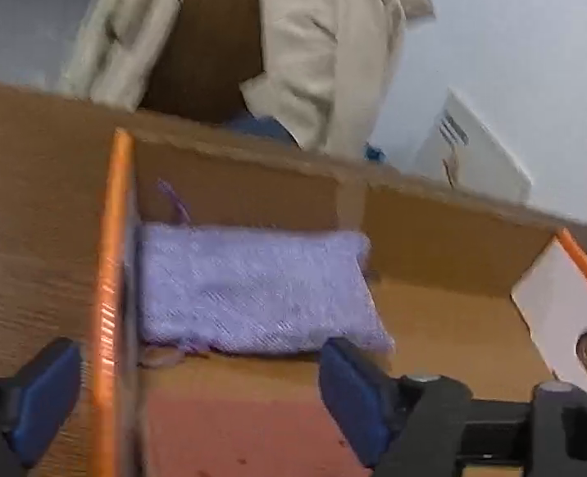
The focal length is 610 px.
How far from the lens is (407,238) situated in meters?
0.408

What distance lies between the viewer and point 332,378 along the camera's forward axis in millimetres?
133

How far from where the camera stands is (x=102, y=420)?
176 millimetres

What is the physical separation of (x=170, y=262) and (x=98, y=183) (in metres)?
0.107

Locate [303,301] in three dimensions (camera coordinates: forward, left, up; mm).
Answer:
(323, -6, -33)

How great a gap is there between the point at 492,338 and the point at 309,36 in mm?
689

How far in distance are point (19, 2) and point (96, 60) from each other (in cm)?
208.4

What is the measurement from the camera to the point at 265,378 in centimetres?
31.1

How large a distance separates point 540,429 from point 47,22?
110.83 inches

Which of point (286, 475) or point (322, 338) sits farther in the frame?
point (322, 338)

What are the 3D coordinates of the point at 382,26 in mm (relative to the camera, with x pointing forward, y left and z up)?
(983, -157, 352)

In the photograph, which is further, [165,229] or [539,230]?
[539,230]

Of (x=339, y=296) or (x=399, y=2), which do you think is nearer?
(x=339, y=296)

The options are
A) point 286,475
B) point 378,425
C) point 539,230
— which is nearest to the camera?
point 378,425

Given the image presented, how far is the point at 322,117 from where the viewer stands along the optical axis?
101.6cm

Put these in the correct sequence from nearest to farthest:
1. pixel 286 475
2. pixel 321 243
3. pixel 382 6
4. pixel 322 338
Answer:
pixel 286 475 → pixel 322 338 → pixel 321 243 → pixel 382 6

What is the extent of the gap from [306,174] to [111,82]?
2.201ft

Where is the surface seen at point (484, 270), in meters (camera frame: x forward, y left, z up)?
(0.442, -0.143, -0.024)

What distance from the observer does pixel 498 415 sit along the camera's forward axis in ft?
0.314

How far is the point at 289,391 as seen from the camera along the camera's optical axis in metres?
0.310

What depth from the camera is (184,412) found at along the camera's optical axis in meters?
0.239

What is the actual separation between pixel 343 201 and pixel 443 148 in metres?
1.180

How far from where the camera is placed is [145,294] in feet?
1.005
